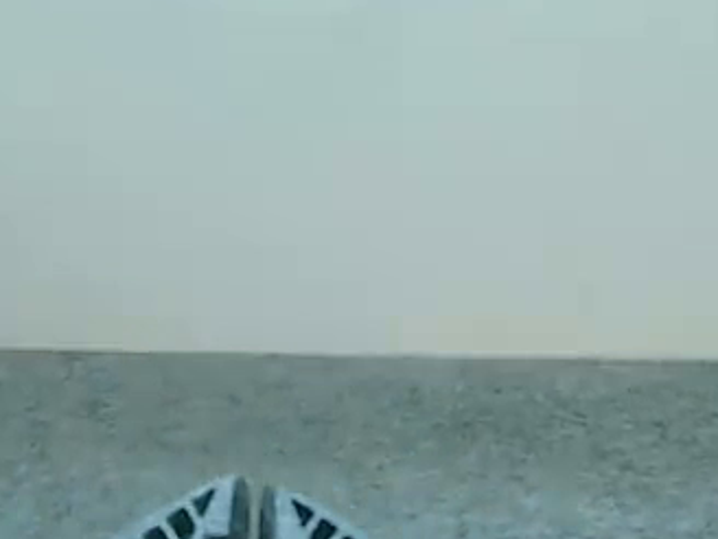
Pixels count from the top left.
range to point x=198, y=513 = 12.2 centimeters
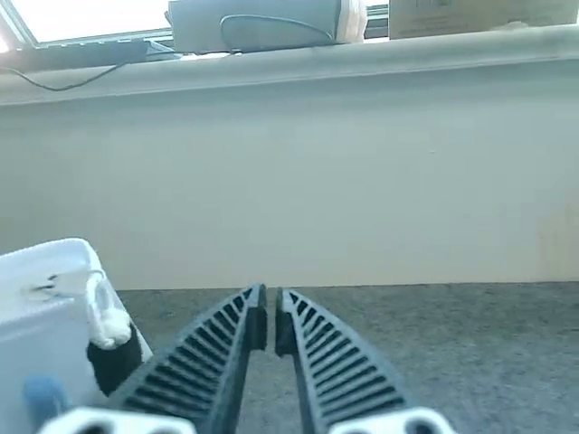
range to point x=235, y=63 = 39.8 centimeters
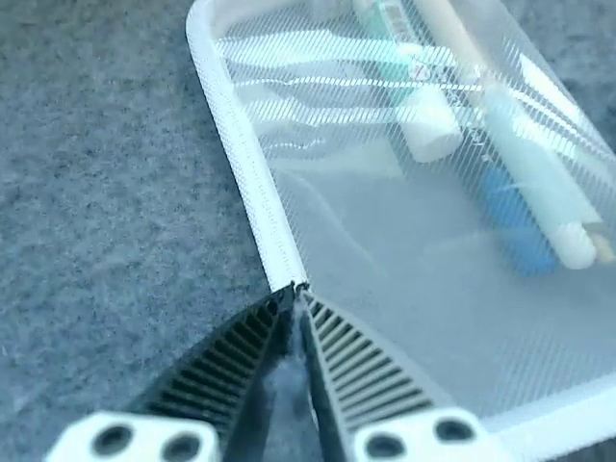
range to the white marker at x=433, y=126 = 17.9 centimeters
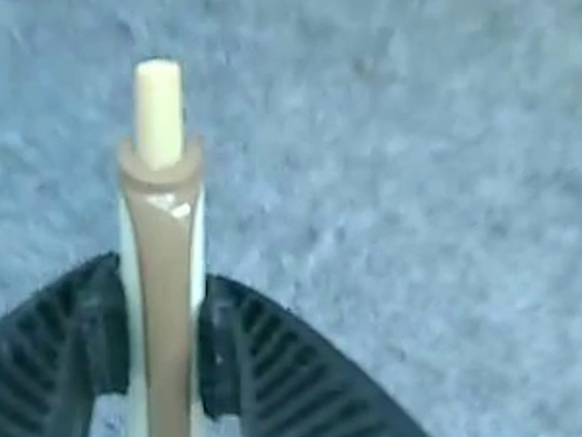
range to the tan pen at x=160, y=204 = 11.1 centimeters
